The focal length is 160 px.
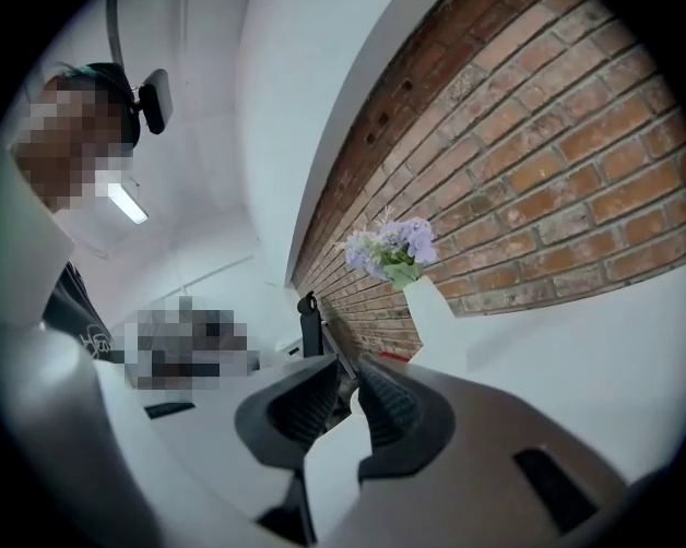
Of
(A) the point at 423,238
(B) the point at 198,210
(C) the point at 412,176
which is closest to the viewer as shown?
(A) the point at 423,238

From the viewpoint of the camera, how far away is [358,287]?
0.896 meters

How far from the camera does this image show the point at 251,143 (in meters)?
1.018

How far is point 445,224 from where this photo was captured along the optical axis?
0.382m

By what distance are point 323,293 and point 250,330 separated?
1619mm

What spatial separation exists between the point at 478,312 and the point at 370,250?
15.67 inches

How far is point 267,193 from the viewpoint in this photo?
114.7cm

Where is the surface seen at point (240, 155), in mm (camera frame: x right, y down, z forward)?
(-1229, -1428, 1553)

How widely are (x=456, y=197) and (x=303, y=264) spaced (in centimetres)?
146.0

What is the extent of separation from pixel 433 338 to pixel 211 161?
9.020 feet

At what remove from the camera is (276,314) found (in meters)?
2.427

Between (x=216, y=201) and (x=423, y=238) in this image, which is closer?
(x=423, y=238)

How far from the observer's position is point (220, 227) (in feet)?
8.175

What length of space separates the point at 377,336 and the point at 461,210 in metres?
0.825

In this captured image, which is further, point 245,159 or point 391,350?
point 245,159

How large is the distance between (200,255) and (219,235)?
18.78 inches

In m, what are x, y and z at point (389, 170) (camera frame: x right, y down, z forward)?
(0.142, -0.317, 0.449)

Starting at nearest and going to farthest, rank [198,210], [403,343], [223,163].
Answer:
[403,343] < [223,163] < [198,210]

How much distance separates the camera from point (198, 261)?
222.5cm

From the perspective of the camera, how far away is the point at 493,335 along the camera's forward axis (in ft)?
0.932

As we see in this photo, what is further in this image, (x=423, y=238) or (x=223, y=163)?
(x=223, y=163)

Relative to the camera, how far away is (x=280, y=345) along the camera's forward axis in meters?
1.688

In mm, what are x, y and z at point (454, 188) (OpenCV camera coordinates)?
(265, -205, 322)
